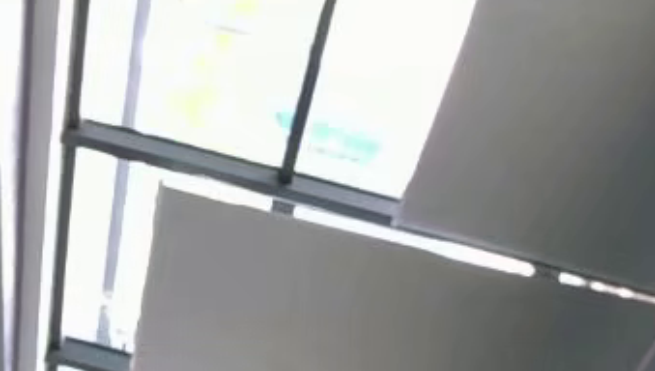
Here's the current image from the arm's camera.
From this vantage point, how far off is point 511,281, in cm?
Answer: 322.1
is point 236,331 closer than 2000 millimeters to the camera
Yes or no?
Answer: no
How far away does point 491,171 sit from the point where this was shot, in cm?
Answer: 305.9
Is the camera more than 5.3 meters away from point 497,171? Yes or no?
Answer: no
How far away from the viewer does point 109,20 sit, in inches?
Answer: 121.4
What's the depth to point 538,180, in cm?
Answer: 306.2
